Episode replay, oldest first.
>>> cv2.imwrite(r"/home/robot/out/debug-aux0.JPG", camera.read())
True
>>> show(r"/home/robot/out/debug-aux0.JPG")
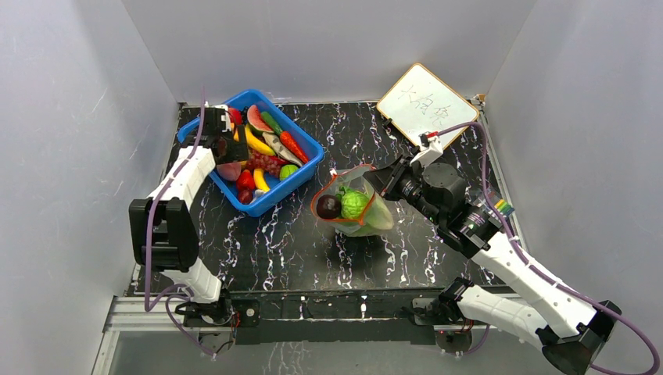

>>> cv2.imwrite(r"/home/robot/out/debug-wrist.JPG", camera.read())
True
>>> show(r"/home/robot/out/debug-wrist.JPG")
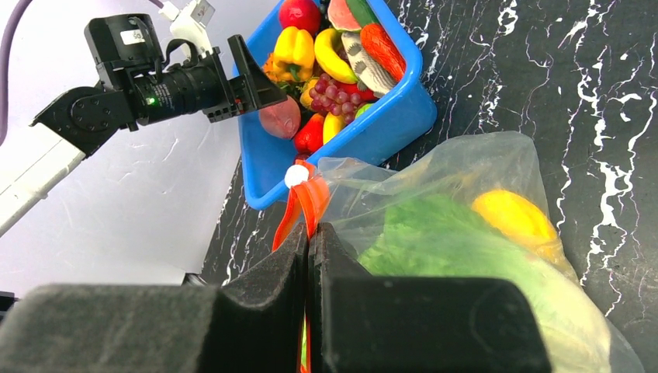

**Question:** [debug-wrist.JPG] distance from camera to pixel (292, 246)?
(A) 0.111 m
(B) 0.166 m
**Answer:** A

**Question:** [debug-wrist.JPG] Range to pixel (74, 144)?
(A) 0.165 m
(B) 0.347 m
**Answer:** B

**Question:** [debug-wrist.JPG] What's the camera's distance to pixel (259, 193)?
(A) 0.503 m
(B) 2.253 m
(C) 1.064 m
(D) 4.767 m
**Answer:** A

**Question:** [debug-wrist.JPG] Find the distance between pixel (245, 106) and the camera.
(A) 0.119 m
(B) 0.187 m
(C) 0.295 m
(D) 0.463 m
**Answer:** D

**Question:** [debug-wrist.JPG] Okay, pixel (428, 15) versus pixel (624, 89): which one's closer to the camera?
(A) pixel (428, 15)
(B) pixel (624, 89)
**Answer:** B

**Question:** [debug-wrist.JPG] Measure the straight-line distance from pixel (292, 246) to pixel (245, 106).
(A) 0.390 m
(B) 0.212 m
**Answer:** A

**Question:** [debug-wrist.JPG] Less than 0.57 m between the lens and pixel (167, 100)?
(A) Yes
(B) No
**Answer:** A

